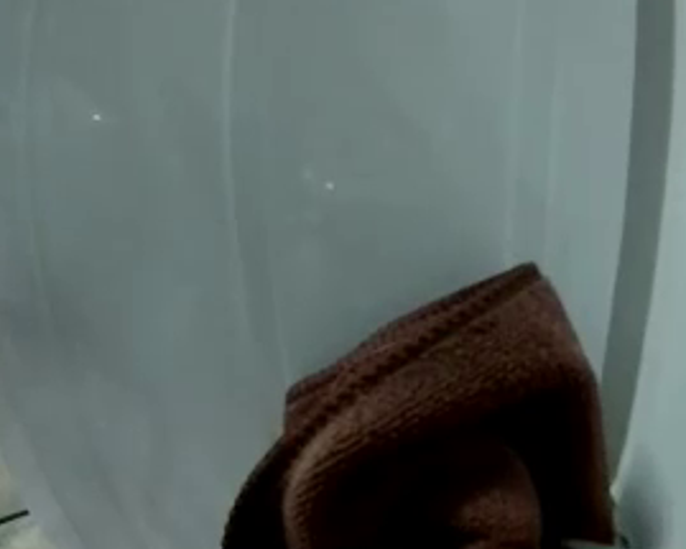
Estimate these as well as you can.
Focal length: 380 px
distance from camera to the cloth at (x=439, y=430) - 7.8cm.
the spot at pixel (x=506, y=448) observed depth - 7.8cm.
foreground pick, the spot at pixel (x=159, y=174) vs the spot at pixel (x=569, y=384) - The spot at pixel (x=569, y=384).
